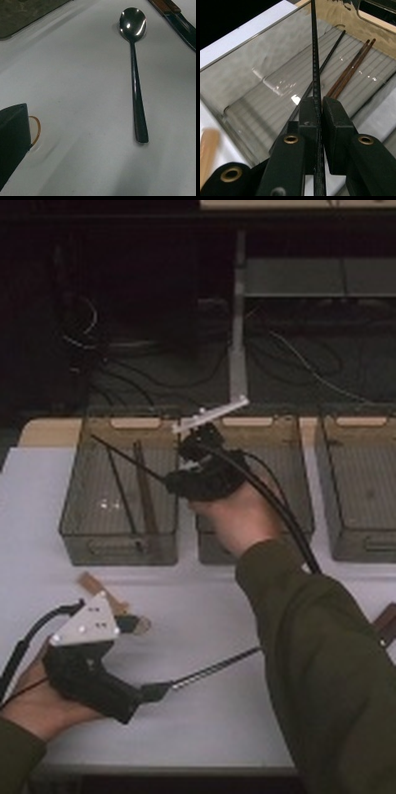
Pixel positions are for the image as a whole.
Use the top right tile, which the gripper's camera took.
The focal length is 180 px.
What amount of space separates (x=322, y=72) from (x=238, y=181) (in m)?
0.233

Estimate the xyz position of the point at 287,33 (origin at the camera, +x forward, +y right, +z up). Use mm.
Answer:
(255, -15, 92)

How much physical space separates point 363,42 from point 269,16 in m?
0.194

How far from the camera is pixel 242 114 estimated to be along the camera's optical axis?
0.249m

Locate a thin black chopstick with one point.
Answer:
[315, 61]

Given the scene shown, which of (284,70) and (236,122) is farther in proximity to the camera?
(284,70)

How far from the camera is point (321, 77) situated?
266mm

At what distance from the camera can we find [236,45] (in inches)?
12.86

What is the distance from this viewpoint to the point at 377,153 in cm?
6.1

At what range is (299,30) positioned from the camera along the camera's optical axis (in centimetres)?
26.8

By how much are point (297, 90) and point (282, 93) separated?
22 mm

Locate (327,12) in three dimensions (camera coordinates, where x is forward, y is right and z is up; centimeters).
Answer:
(29.0, 4.9, 14.0)

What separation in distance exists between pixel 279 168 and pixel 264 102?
0.204 meters

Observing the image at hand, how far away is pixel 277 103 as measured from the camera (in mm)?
251

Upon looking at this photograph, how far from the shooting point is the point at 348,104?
239 mm

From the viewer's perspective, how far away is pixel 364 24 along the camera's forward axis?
287 millimetres

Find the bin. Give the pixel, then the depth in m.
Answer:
(250,94), 0.264 m

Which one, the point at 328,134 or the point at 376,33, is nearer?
the point at 328,134

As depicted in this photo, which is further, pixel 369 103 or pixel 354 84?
pixel 354 84
